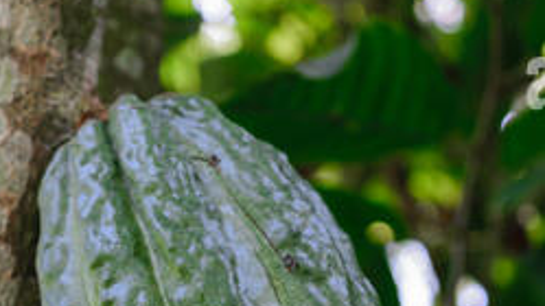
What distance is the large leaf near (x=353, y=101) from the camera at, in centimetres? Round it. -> 88 centimetres
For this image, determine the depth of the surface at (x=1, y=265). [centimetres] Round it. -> 51 centimetres
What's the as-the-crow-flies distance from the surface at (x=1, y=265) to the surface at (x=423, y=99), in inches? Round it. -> 17 inches
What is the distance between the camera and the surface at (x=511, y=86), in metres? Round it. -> 0.94 metres
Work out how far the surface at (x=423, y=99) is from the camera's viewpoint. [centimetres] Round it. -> 90 centimetres
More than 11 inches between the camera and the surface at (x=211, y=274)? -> Yes
